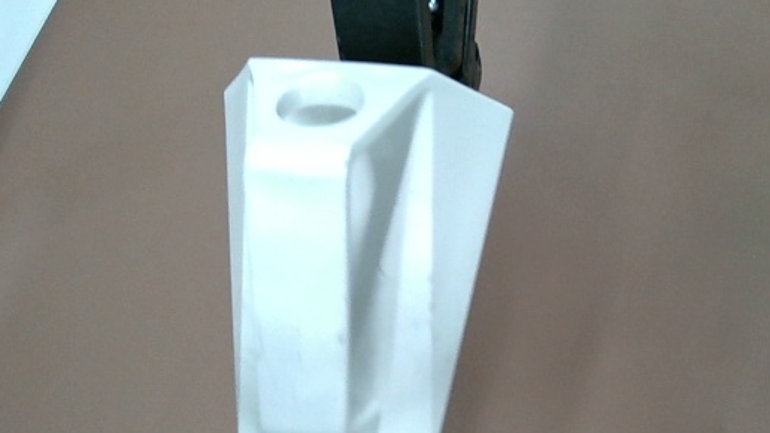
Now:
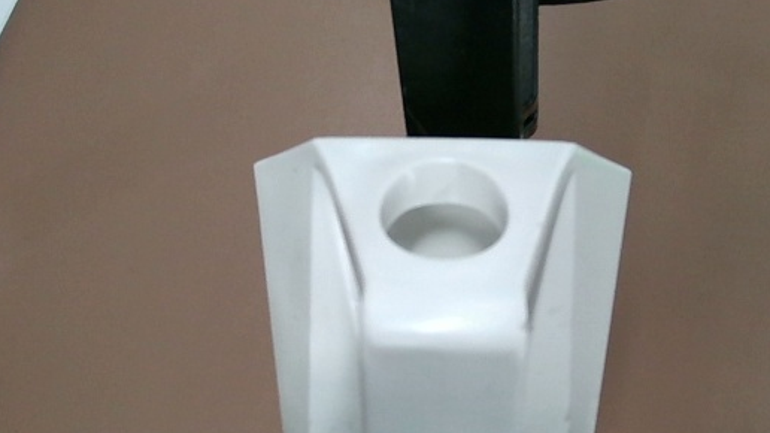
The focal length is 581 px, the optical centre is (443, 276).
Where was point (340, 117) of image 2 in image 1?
hidden
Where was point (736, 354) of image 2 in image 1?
[710, 355]
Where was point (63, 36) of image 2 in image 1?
[98, 32]
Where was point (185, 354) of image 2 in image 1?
[194, 329]
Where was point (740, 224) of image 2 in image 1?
[721, 233]
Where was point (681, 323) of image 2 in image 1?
[659, 323]
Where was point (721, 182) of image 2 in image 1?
[704, 193]
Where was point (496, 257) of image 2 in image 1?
moved
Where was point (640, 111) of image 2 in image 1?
[631, 123]
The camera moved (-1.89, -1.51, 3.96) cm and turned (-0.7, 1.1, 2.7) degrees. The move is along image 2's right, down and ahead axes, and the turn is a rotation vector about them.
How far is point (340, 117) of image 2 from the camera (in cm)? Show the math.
Same point in image 1: hidden, so can't triangulate
Depth by eye ≈ 60.4 cm
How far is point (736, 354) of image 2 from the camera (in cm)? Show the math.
Same point in image 1: (710, 355)
Lens distortion: small
Without the rotation = (710, 355) rotated by (0.7, -1.1, -2.7) degrees = (699, 335)
Parallax in x = 699 − 736 = -37 px
Pixels from centre = 699 − 443 = 256 px
Depth = (focal length × move right − pixels from centre × move ahead) ÷ parallax = (581 × (-1.89) − 256 × 3.96) ÷ (-37) = (-1098.09 − 1013.76) ÷ (-37) = -2111.85 ÷ (-37) = 57.1 cm
